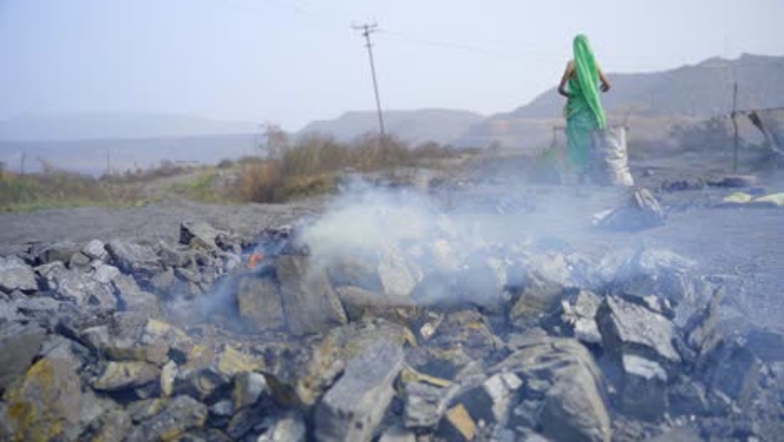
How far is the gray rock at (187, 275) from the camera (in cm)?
589.6
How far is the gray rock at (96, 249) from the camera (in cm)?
656.8
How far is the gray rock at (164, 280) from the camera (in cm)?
591.4
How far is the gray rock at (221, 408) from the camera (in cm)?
354.3
